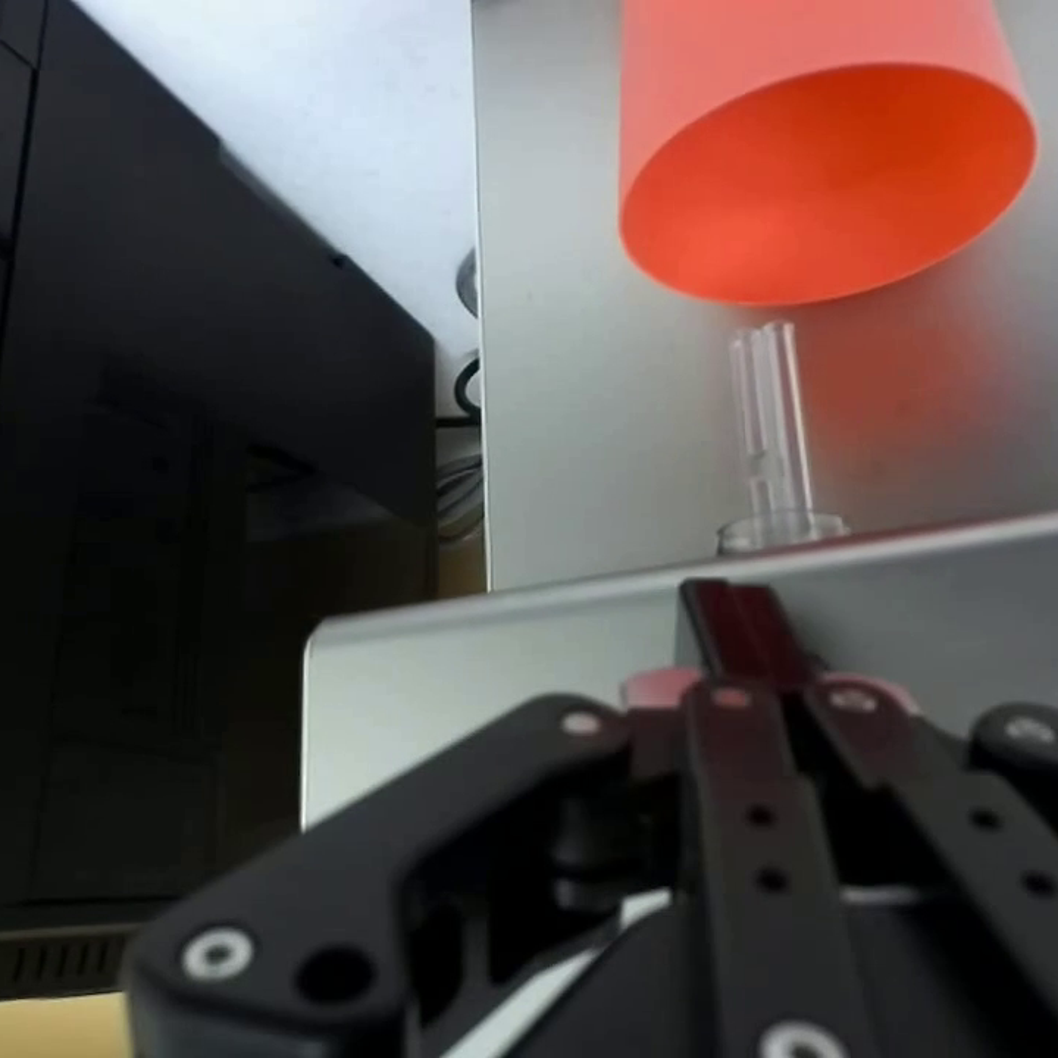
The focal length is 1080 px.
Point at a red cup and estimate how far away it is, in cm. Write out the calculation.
Position in the image: (823, 115)
Edge pixels: (620, 152), (1035, 152)
Size in the image = 1035 - 620 = 415 px
Physical size ~ 8.4 cm
Depth = focal length * physical size / size in the image = 1080 * 8.4 / 415 = 21.9 cm
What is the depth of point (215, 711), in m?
0.403
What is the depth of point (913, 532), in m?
0.174
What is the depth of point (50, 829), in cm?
31.7
